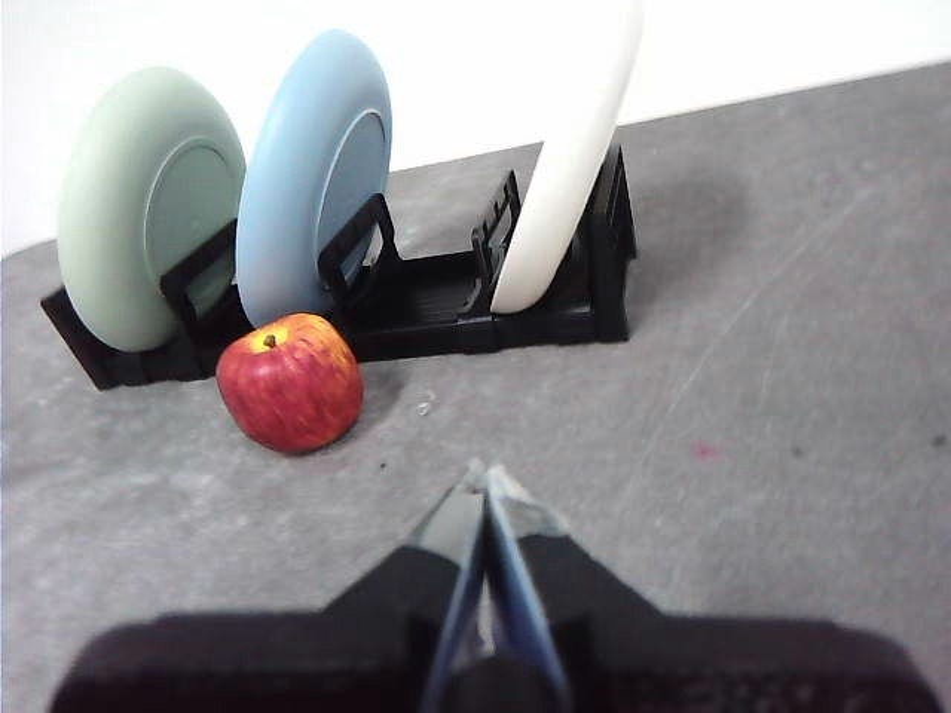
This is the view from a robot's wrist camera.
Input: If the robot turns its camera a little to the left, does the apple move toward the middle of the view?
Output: yes
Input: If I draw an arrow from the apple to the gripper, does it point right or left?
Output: right
